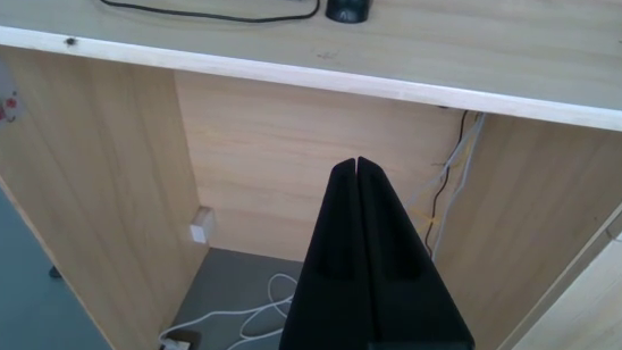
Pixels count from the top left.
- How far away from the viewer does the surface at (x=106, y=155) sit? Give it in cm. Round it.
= 75
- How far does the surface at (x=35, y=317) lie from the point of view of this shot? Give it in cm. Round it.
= 120
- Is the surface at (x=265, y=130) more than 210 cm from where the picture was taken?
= no
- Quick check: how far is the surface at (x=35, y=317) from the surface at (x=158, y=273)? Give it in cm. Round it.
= 51
